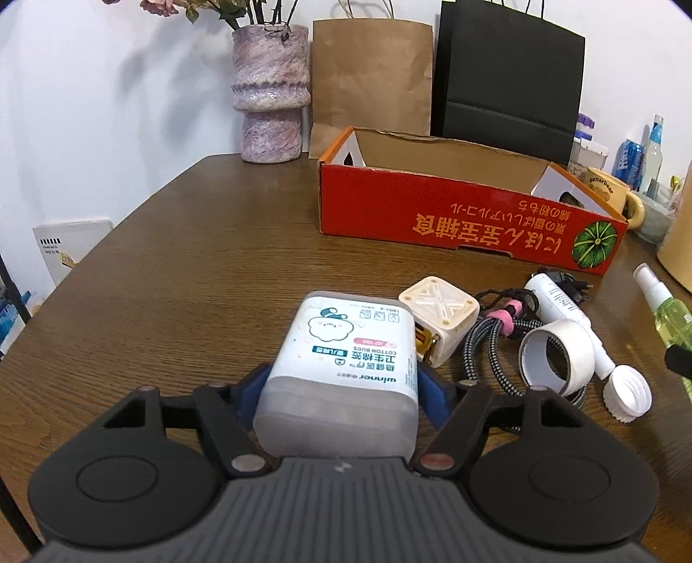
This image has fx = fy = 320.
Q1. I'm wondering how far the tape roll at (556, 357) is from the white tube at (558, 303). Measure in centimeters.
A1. Roughly 4.0 cm.

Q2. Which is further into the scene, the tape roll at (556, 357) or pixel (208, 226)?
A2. Pixel (208, 226).

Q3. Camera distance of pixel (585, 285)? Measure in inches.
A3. Roughly 9.2 in.

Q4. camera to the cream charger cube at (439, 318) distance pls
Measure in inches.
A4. Roughly 6.7 in.

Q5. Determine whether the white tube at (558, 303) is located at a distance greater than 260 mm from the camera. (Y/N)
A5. N.

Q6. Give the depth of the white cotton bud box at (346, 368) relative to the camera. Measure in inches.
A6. Roughly 4.9 in.

